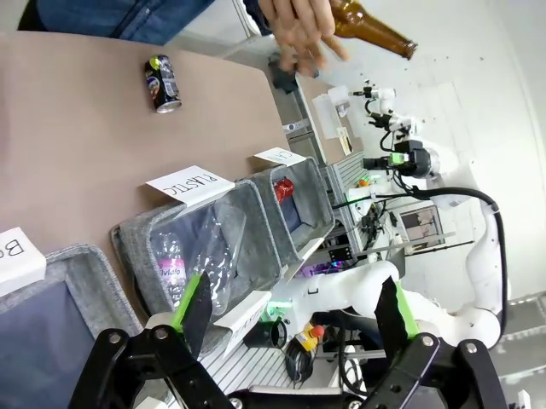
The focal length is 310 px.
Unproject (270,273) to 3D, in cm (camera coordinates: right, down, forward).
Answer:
(-0.4, 13.3, 63.4)

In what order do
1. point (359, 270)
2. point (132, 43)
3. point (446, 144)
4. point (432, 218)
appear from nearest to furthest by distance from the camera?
point (132, 43), point (359, 270), point (432, 218), point (446, 144)

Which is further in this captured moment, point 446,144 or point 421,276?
point 421,276

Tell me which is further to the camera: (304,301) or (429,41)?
(429,41)

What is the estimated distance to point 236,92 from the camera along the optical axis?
2.659 ft

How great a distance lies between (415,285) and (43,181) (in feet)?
12.34

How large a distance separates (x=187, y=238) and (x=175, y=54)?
16.61 inches

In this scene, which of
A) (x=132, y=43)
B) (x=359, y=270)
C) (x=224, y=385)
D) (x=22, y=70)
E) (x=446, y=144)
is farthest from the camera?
(x=446, y=144)

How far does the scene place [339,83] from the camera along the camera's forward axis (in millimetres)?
3175

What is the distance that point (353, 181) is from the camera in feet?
7.01

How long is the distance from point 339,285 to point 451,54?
293.0 cm

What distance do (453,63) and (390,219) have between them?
1762mm

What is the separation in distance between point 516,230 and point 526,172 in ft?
2.12

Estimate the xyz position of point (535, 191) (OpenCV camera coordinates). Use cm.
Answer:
(275.4, -18.7, 240.7)

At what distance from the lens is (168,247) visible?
458 millimetres

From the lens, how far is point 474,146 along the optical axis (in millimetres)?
2653

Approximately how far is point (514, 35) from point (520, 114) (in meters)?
0.85

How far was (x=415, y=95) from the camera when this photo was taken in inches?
110.96

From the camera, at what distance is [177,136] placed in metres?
0.59

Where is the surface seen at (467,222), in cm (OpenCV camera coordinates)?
(208.6, 14.8, 287.7)

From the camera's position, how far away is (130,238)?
40.4 centimetres

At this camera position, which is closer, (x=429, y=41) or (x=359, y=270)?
(x=359, y=270)

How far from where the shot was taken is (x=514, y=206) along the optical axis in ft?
8.45
